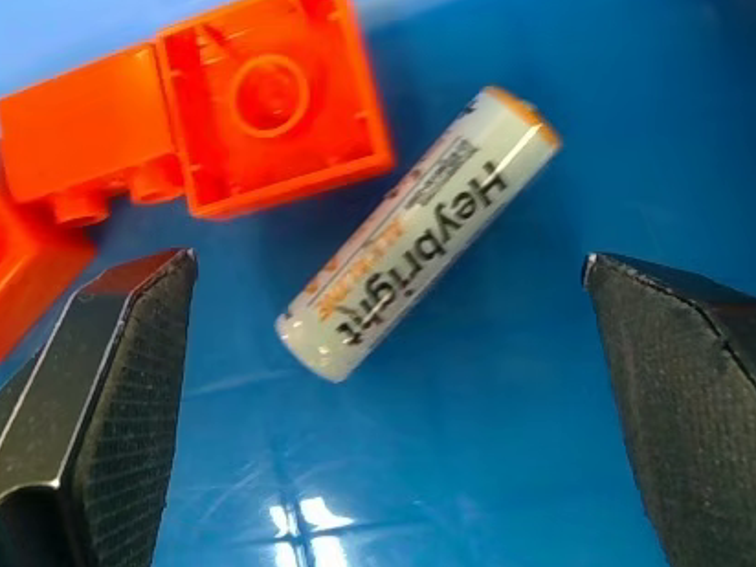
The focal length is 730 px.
Width across the battery, please.
[A] 25 mm
[B] 14 mm
-> B
Guess the length of the battery.
[A] 25 mm
[B] 52 mm
-> B
What depth does the camera see the battery at?
[A] 111 mm
[B] 70 mm
-> A
Measure the orange brick to the battery, straight line.
[A] 31 mm
[B] 13 mm
[C] 20 mm
[D] 9 mm
-> A
